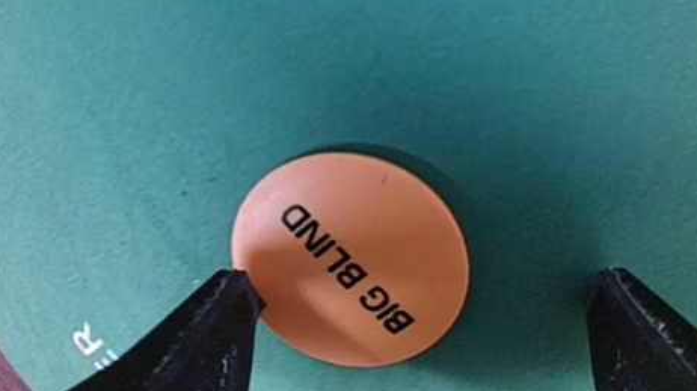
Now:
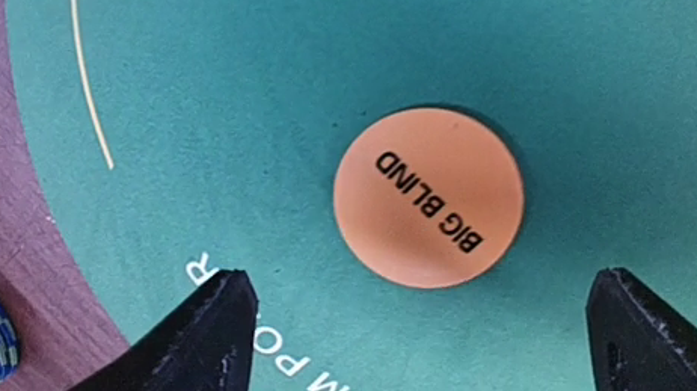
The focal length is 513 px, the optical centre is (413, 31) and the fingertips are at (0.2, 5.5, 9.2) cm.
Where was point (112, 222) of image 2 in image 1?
[1, 286]
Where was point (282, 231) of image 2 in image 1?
[153, 307]
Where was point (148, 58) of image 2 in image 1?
[1, 114]
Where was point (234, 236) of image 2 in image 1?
[109, 309]
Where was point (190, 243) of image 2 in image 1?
[71, 313]
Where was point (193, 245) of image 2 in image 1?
[74, 315]
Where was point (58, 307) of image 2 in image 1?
out of view
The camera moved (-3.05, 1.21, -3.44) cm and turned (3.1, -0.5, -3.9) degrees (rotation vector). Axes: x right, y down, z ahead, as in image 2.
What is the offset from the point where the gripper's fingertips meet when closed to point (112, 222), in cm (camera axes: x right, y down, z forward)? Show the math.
In image 1: (1, 286)
Lens distortion: too large to triangulate
Depth ~ 13.6 cm
Right of the camera ~ -9.6 cm
Down from the camera ~ 6.1 cm
Offset = (right, down, depth) - fingertips = (-9.6, 6.1, 13.6) - (0.2, 5.5, 9.2) = (-9.8, 0.6, 4.4) cm
Between the fingers? no
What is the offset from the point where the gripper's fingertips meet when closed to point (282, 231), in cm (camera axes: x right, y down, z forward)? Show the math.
In image 1: (153, 307)
Lens distortion: too large to triangulate
Depth ~ 13.2 cm
Right of the camera ~ -3.6 cm
Down from the camera ~ 5.6 cm
Offset = (right, down, depth) - fingertips = (-3.6, 5.6, 13.2) - (0.2, 5.5, 9.2) = (-3.8, 0.1, 4.0) cm
Between the fingers? no
